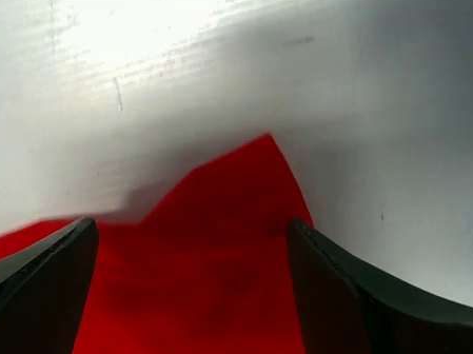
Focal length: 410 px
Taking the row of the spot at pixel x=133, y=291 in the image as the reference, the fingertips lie above it.
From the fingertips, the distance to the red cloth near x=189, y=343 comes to 7 cm.
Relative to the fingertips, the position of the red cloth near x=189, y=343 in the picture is lower.
